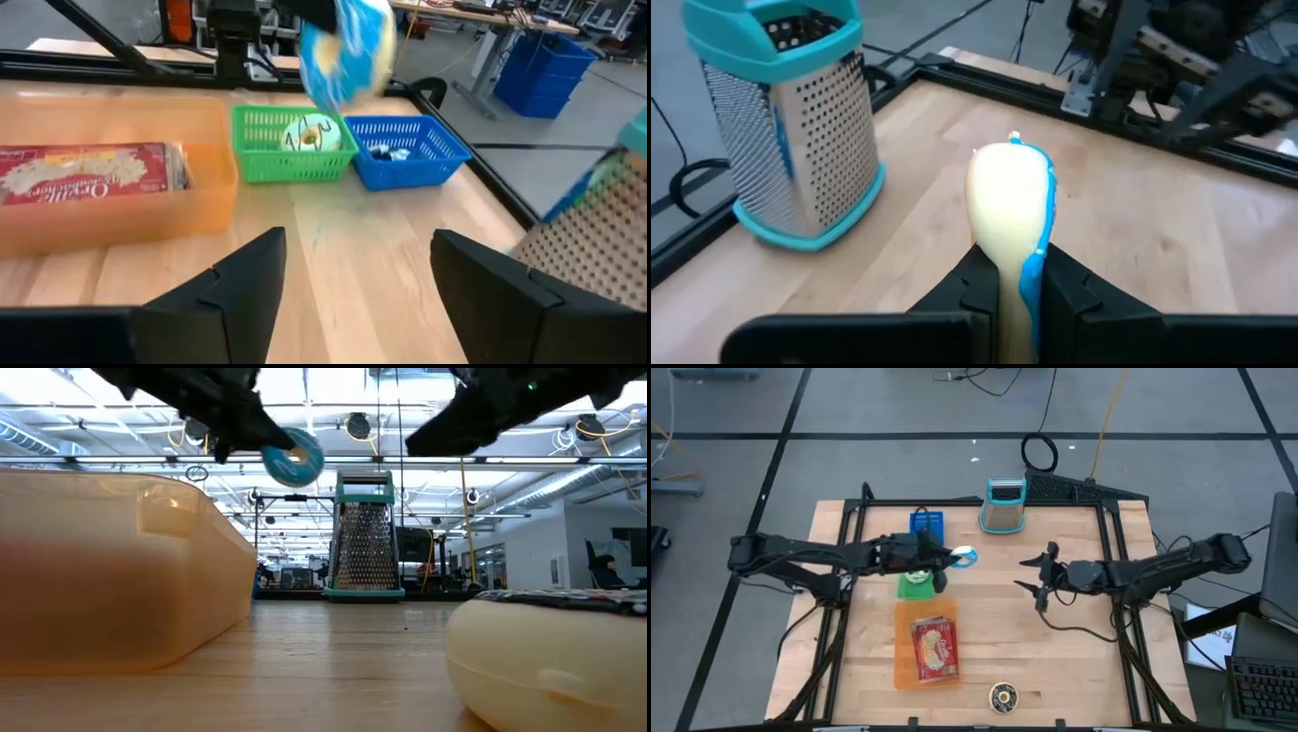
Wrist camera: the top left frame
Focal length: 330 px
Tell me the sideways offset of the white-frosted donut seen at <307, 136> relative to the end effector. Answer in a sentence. Measured left/right from the fingertips, the white-frosted donut seen at <307, 136> sits 0.035m left.
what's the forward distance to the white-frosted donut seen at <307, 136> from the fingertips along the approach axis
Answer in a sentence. The axial distance from the jaws to the white-frosted donut seen at <307, 136> is 0.331m.
